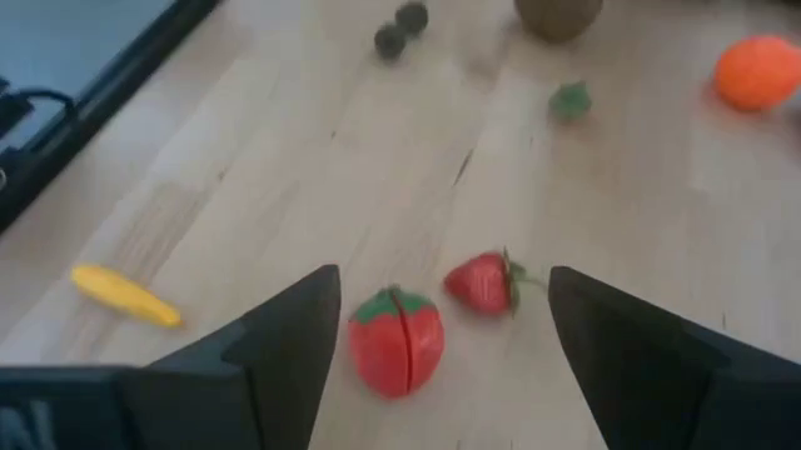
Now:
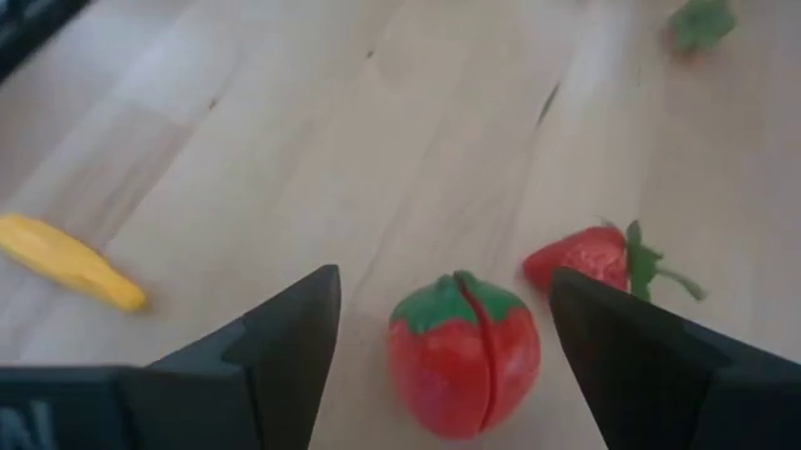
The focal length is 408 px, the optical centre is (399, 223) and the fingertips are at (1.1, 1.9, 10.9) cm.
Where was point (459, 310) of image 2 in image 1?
[388, 308]
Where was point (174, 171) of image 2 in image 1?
[197, 226]
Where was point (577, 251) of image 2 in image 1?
[472, 269]
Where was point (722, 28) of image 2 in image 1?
[586, 105]
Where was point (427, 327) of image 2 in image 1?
[370, 320]
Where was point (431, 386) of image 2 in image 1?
[371, 359]
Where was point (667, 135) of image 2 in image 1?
[550, 184]
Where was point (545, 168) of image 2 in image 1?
[462, 210]
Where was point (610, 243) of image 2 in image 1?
[492, 262]
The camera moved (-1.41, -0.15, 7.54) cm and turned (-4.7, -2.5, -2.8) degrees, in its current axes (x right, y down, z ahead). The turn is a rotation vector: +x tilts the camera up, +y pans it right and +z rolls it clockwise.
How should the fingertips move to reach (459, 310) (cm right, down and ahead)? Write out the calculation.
Match in image 1: (388, 308)
Lens distortion: small
Corrected for the turn = (388, 308) rotated by (4.7, 2.5, 2.8) degrees = (403, 273)
Shift in x = 403 - 459 = -56 px
Pixels from centre = 403 - 399 = 4 px
Depth = (focal length · move right - pixels from centre · move ahead) / shift = (408 · (-1.41) - 4 · 7.54) / (-56) = (-575.28 - 30.16) / (-56) = -605.44 / (-56) = 10.8 cm
Right of the camera = (x - centre x) · depth / focal length = (459 - 399) · 10.8 / 408 = 1.6 cm
Down from the camera = (y - centre y) · depth / focal length = (310 - 223) · 10.8 / 408 = 2.3 cm
From the fingertips = (right, down, depth) - fingertips = (1.6, 2.3, 10.8) - (1.1, 1.9, 10.9) = (0.5, 0.4, -0.1) cm
Between the fingers? yes
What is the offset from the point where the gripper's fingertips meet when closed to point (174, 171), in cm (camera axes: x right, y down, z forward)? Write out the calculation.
Match in image 1: (197, 226)
Lens distortion: small
Corrected for the turn = (197, 226) rotated by (4.7, 2.5, 2.8) degrees = (219, 183)
Shift in x = 219 - 174 = 45 px
Pixels from centre = 219 - 399 = -180 px
Depth = (focal length · move right - pixels from centre · move ahead) / shift = (408 · (-1.41) - (-180) · 7.54) / 45 = (-575.28 - (-1357.2)) / 45 = 781.92 / 45 = 17.4 cm
Right of the camera = (x - centre x) · depth / focal length = (174 - 399) · 17.4 / 408 = -9.6 cm
Down from the camera = (y - centre y) · depth / focal length = (171 - 223) · 17.4 / 408 = -2.2 cm
From the fingertips = (right, down, depth) - fingertips = (-9.6, -2.2, 17.4) - (1.1, 1.9, 10.9) = (-10.7, -4.1, 6.5) cm
Between the fingers? no
